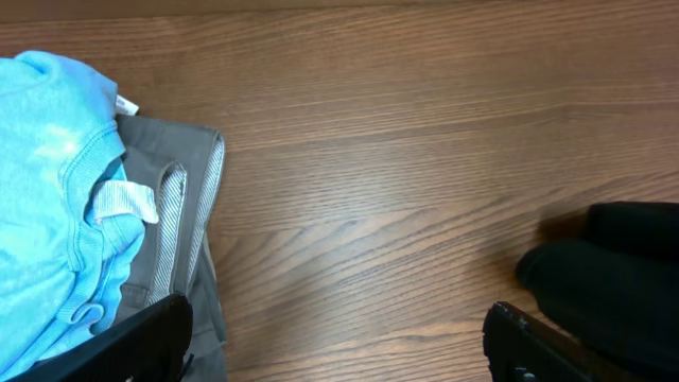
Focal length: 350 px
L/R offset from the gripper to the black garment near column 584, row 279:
Right by 21cm.
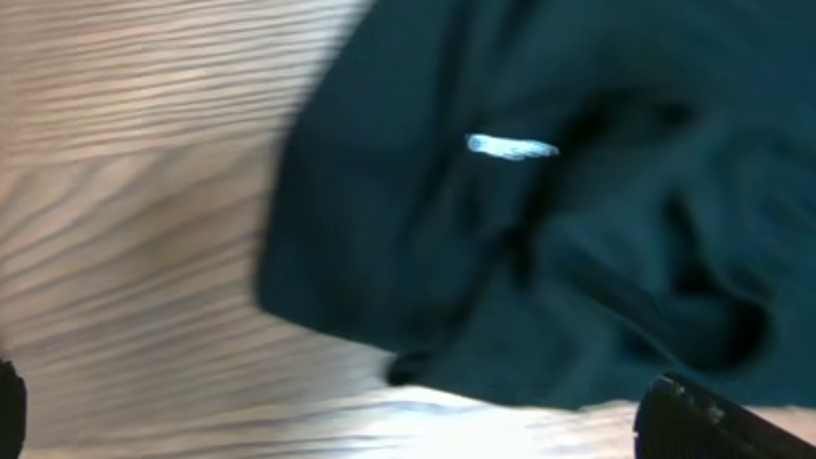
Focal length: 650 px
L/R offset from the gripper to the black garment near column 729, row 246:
Right by 17cm.
